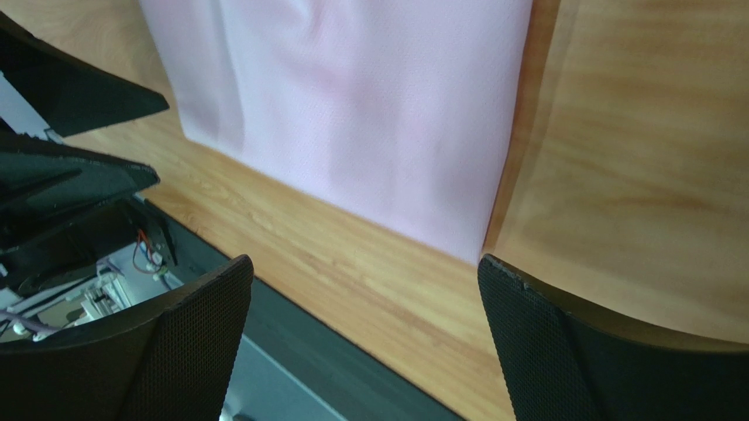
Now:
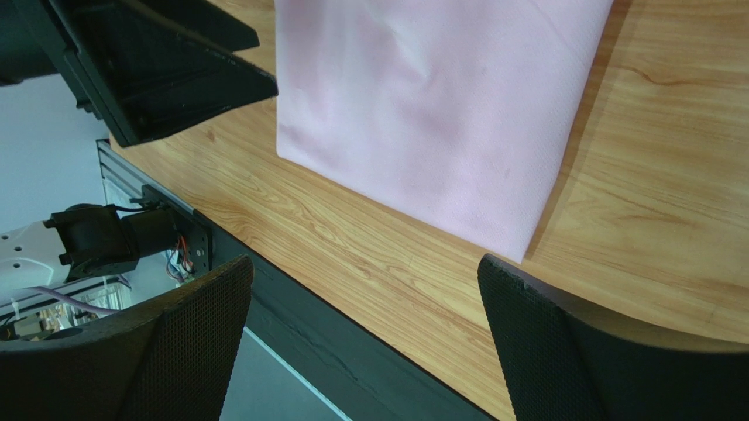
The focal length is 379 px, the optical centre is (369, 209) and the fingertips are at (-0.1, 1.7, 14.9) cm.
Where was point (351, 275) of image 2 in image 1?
[301, 270]
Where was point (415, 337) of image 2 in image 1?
[378, 337]
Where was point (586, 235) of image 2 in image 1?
[559, 226]
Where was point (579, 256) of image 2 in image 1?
[553, 253]
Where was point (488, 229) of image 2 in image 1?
[431, 221]
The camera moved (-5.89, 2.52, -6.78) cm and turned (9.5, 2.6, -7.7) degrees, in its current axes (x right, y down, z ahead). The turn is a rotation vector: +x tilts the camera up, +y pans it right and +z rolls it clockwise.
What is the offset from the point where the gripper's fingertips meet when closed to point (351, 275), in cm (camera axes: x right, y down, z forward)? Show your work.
Match in image 1: (301, 270)
Lens distortion: small
Corrected for the turn = (301, 270) rotated by (-9.5, -2.6, 7.7) degrees = (268, 326)
Parallax in x = 268 - 351 = -83 px
Pixels from centre = 268 - 369 = -101 px
Depth = (focal length · move right - pixels from centre · move ahead) / parallax = (379 · (-5.89) - (-101) · (-6.78)) / (-83) = (-2232.31 - 684.78) / (-83) = -2917.09 / (-83) = 35.1 cm
Right of the camera = (x - centre x) · depth / focal length = (351 - 369) · 35.1 / 379 = -1.7 cm
Down from the camera = (y - centre y) · depth / focal length = (275 - 209) · 35.1 / 379 = 6.1 cm
Offset = (right, down, depth) - fingertips = (-1.7, 6.1, 35.1) - (-0.1, 1.7, 14.9) = (-1.6, 4.4, 20.2) cm
Between the fingers? no
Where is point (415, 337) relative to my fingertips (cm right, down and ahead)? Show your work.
Match in image 1: (378, 337)
Lens distortion: small
Corrected for the turn = (378, 337) rotated by (-9.5, -2.6, 7.7) degrees = (338, 411)
Parallax in x = 338 - 415 = -77 px
Pixels from centre = 338 - 369 = -31 px
Depth = (focal length · move right - pixels from centre · move ahead) / parallax = (379 · (-5.89) - (-31) · (-6.78)) / (-77) = (-2232.31 - 210.18) / (-77) = -2442.49 / (-77) = 31.7 cm
Right of the camera = (x - centre x) · depth / focal length = (415 - 369) · 31.7 / 379 = 3.8 cm
Down from the camera = (y - centre y) · depth / focal length = (337 - 209) · 31.7 / 379 = 10.7 cm
Offset = (right, down, depth) - fingertips = (3.8, 10.7, 31.7) - (-0.1, 1.7, 14.9) = (3.9, 9.0, 16.8) cm
Between the fingers? no
